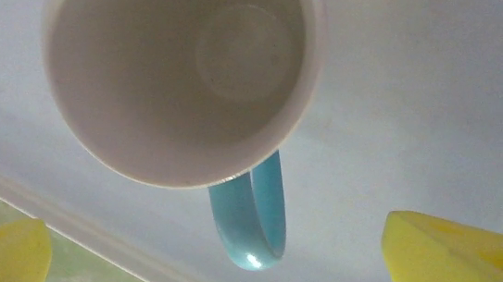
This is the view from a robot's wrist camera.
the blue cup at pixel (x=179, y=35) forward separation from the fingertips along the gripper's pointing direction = 98 mm.
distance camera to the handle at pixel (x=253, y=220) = 101 mm.
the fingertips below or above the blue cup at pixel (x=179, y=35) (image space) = Below.
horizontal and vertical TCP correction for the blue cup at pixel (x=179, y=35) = Left: 16 mm, up: 24 mm.
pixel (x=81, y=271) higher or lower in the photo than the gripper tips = Lower.
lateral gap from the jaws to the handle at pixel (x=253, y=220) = Right: 11 mm.
